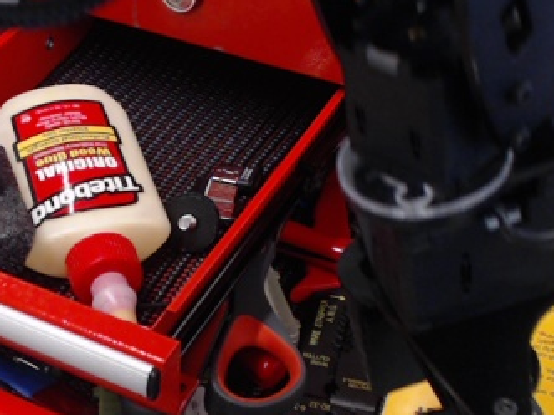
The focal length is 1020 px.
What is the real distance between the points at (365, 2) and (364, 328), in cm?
11.6
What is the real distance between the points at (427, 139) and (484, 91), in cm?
1.8
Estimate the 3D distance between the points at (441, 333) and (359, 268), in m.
0.050
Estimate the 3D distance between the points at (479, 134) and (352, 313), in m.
0.101
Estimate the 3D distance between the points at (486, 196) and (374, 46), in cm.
4.2
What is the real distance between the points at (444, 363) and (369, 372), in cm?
8.1
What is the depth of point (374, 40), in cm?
20.9
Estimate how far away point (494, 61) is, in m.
0.193
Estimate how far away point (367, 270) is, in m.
0.300
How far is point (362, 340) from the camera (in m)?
0.319
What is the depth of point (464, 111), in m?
0.210
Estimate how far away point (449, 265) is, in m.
0.243
